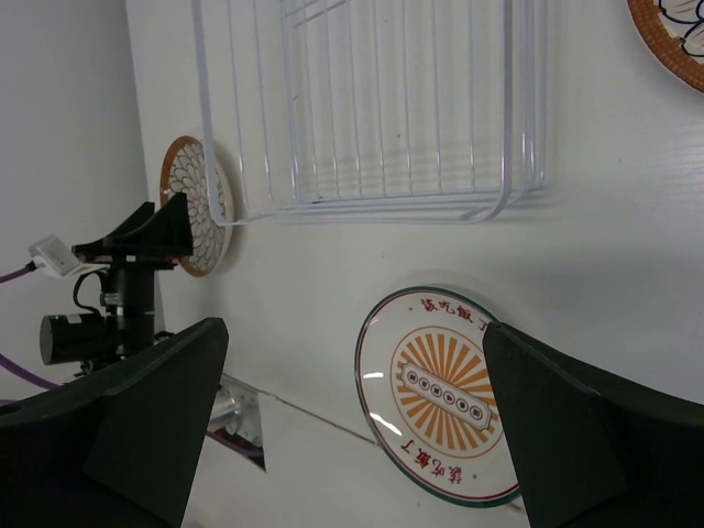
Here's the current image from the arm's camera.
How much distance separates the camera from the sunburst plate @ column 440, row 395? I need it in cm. approximately 39.9 centimeters
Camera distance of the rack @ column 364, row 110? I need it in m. approximately 0.420 meters
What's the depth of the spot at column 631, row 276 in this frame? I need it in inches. approximately 11.1 inches
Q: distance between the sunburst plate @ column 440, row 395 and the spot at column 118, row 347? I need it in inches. approximately 15.4 inches
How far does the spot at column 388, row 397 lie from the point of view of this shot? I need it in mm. approximately 441 millimeters
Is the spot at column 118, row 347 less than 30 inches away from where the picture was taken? yes
